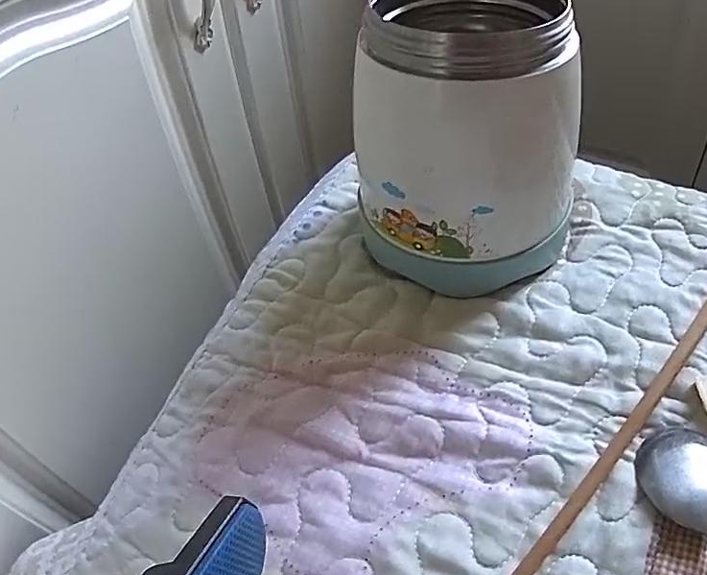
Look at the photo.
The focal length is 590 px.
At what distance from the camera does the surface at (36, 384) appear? 37.0 cm
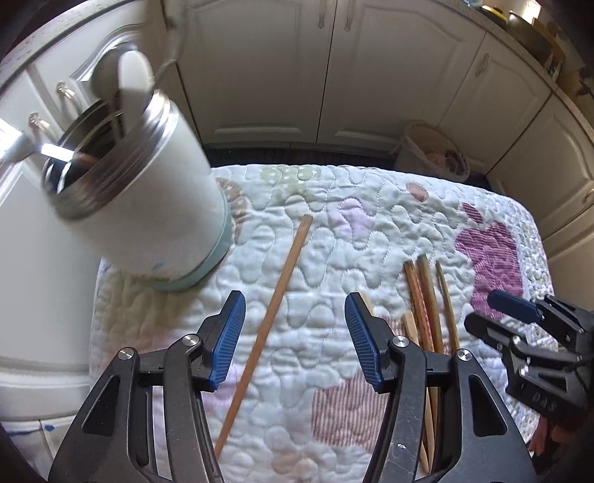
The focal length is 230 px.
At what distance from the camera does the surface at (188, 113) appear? 64.1 cm
